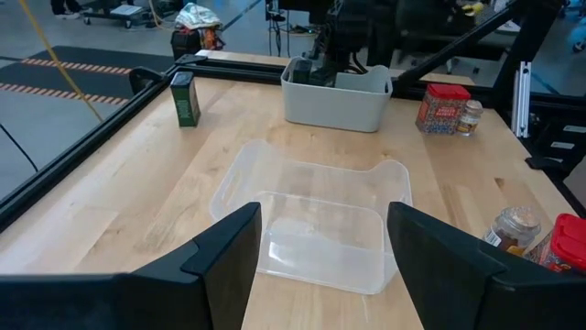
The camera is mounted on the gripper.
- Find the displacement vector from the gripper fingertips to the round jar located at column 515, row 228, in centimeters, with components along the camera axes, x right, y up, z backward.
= (22.9, -4.7, -20.9)
